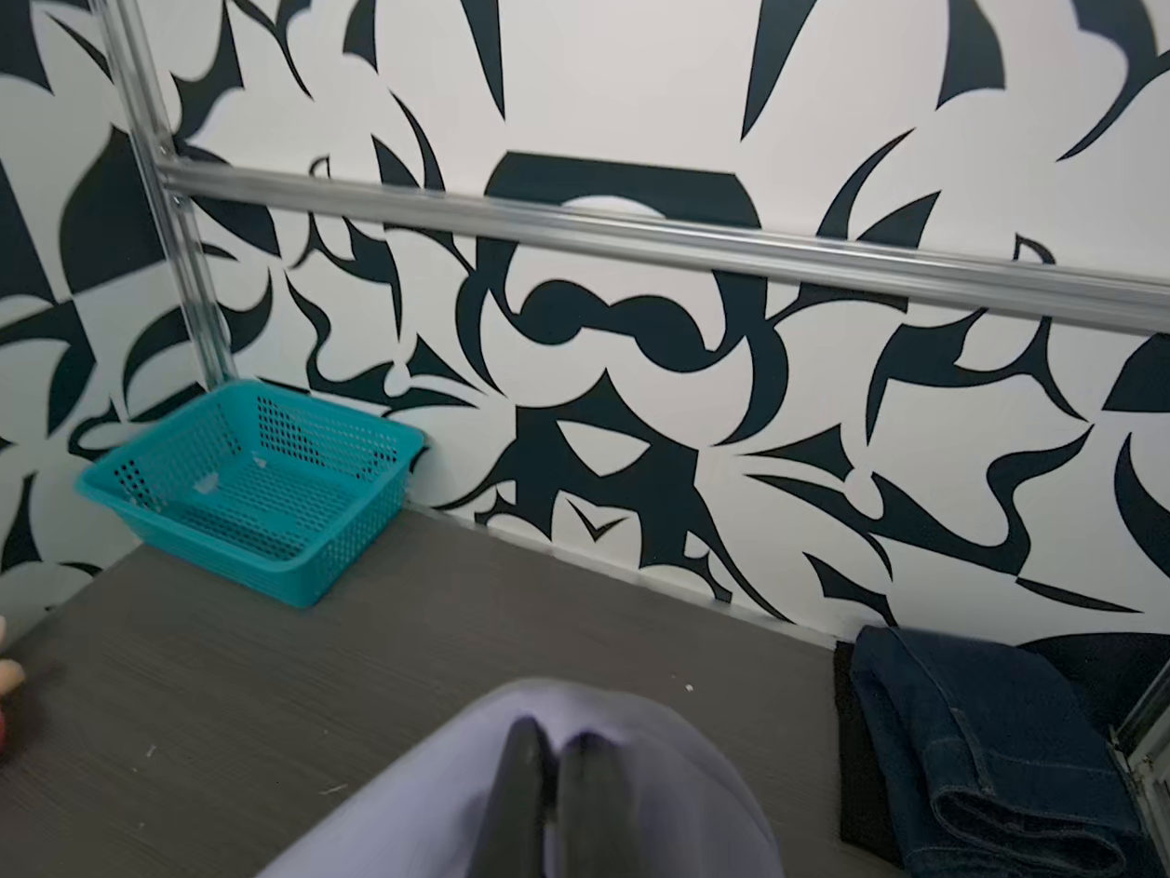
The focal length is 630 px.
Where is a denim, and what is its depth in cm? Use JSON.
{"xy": [1009, 800], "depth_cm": 49.1}
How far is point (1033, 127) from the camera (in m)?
0.47
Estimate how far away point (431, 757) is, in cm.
11.6
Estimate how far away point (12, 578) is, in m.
0.75
